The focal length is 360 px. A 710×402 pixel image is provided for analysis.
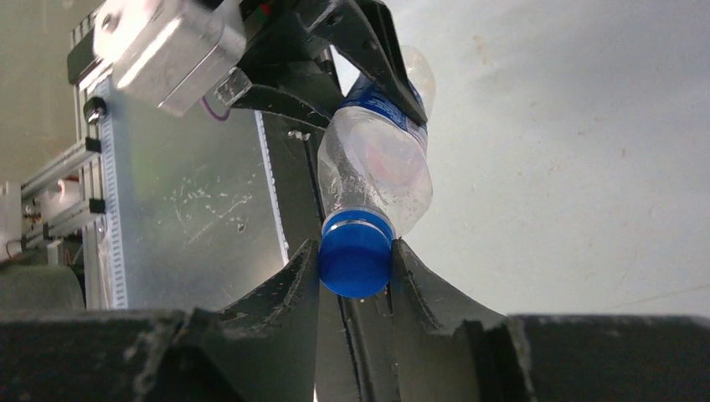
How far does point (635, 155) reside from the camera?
0.305m

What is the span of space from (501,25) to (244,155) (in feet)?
1.171

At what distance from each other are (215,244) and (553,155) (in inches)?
17.29

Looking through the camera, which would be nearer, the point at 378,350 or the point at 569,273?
the point at 569,273

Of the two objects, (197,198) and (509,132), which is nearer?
(509,132)

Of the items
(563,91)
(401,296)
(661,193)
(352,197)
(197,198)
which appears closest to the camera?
(401,296)

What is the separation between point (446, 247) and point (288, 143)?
0.242 metres

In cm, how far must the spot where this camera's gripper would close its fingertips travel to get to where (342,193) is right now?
2.9

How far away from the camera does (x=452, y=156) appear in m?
0.377

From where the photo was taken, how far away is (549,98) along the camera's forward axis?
1.116ft

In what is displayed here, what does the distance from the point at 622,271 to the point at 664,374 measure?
1.107 feet

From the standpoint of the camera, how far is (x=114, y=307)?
1.997 feet

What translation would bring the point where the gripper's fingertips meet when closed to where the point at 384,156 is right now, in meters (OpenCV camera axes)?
(0.014, -0.041, 0.036)

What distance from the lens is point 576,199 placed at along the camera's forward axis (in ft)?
1.055

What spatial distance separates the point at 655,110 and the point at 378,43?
0.269 metres

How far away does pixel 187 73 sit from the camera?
0.116 metres

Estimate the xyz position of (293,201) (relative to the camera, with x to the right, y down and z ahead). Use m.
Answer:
(-0.082, 0.000, 0.459)

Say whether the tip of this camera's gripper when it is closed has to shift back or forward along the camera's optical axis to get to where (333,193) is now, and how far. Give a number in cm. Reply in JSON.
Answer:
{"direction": "forward", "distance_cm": 2.2}

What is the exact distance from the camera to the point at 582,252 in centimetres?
31.5

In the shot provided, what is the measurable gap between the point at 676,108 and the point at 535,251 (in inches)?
6.43

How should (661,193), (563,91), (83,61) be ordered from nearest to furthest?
(661,193), (563,91), (83,61)

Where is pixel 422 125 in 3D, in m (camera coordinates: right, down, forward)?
(0.043, -0.051, 0.242)

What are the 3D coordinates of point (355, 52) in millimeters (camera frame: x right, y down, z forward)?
(-1, -75, 182)

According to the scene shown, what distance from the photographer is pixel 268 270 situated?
0.468 meters

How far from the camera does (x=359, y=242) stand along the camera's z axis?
0.136 meters

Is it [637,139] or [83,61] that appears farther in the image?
[83,61]

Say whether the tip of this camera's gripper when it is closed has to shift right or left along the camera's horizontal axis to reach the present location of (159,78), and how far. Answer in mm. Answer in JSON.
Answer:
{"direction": "left", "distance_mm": 63}
